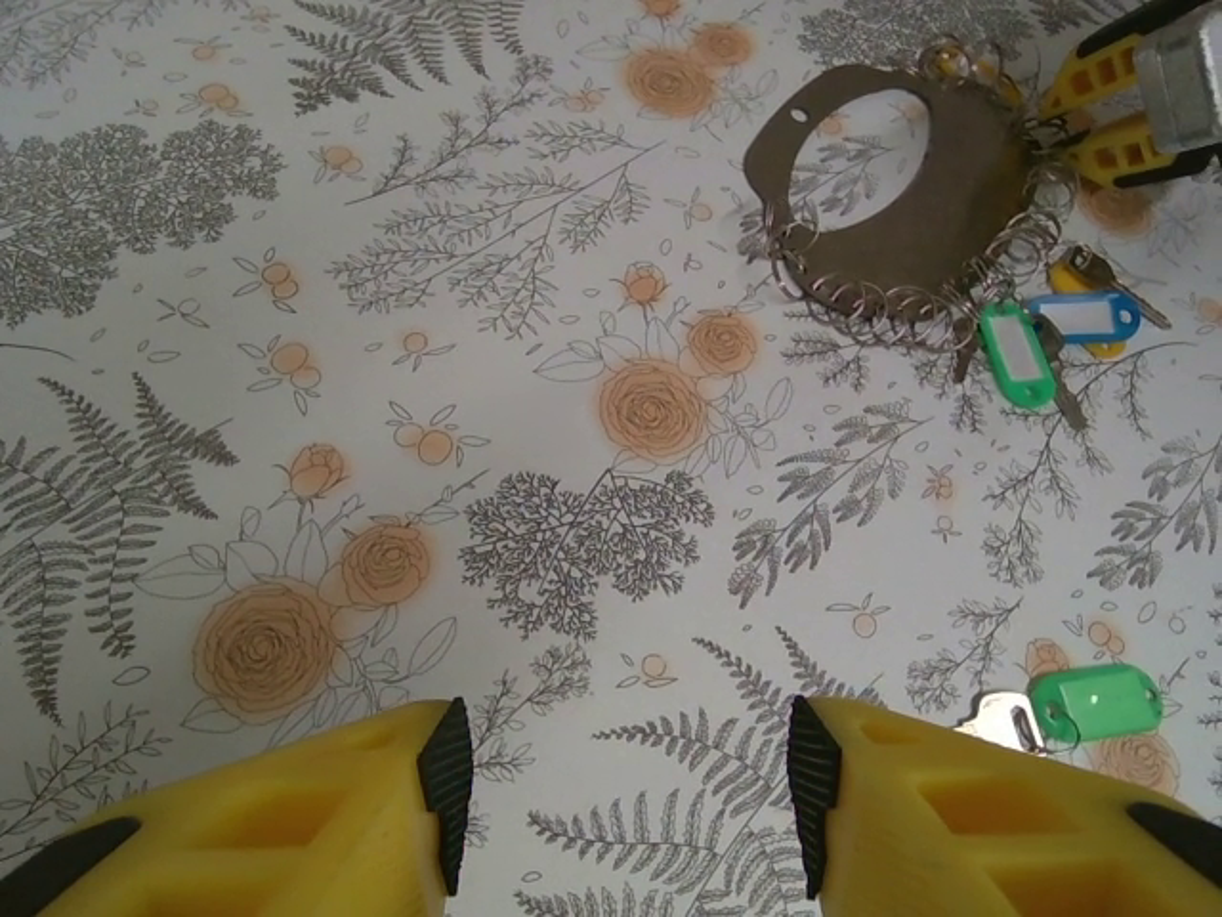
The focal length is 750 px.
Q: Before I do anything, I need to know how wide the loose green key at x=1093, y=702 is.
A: 23 mm
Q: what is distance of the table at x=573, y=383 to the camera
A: 271 mm
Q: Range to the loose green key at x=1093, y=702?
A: 245 mm
